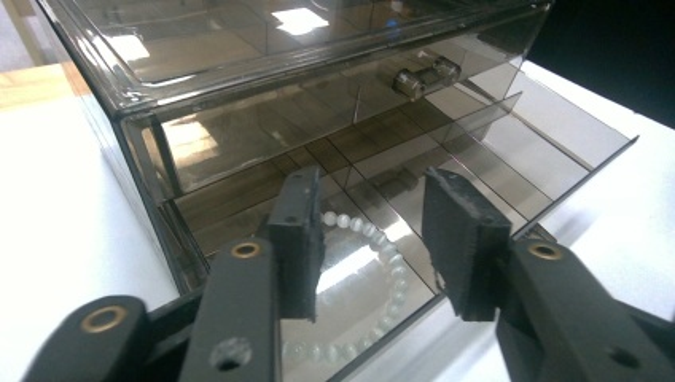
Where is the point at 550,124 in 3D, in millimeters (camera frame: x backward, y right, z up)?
(-216, 134, 42)

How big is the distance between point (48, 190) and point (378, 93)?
0.190m

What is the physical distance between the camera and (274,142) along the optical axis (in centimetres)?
11.8

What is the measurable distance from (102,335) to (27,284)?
15.0 cm

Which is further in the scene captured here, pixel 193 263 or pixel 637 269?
pixel 637 269

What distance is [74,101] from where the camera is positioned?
25.0 cm

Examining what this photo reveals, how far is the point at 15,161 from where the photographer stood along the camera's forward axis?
0.204 metres

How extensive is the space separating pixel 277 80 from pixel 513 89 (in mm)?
182

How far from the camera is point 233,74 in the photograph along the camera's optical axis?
0.099 m

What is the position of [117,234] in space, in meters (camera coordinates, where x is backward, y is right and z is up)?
(-0.177, -0.114, -0.023)

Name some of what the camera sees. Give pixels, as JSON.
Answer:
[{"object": "white bead bracelet", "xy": [386, 260]}]

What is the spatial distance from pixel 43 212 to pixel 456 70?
8.75 inches

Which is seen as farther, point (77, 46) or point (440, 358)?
point (440, 358)

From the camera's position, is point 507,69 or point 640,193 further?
point 640,193

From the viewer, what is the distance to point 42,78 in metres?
0.291

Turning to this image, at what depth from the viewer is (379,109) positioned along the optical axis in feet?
0.481

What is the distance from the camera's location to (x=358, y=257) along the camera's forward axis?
0.608 feet

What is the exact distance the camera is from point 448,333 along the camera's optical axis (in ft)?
0.536
